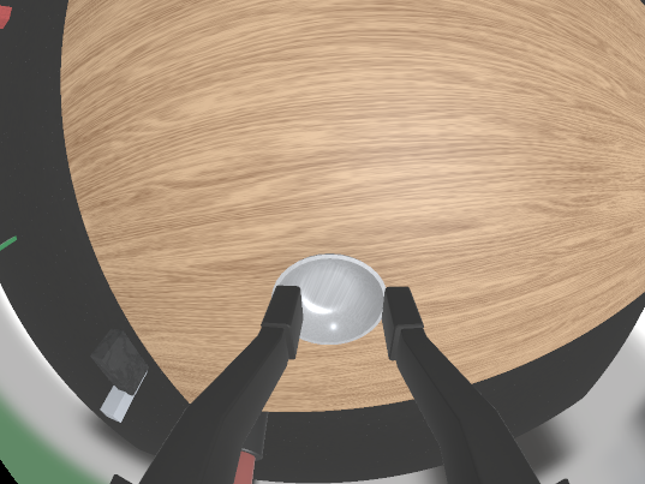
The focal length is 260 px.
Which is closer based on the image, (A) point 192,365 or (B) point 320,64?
(B) point 320,64

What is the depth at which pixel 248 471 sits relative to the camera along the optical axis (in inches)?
12.76

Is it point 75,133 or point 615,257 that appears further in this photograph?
point 615,257

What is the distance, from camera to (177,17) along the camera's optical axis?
11.6cm

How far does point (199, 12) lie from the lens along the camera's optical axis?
0.116 m

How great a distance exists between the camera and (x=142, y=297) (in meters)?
0.222

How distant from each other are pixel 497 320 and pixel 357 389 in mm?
183

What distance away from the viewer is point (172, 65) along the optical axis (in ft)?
0.438

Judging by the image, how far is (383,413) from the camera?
161.4 centimetres

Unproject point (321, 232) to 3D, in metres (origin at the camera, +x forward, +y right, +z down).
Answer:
(0.187, -0.001, -0.007)

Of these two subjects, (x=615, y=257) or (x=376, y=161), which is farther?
(x=615, y=257)

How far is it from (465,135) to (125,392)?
2.130 metres

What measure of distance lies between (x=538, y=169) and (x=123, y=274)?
0.411 metres

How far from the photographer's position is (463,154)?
15.9 centimetres

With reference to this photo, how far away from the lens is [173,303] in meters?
0.222

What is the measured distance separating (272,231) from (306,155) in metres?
0.061

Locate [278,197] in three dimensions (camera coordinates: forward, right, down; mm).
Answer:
(177, -31, -31)

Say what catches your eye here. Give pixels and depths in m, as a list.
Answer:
- bowl (335, 297): 0.207 m
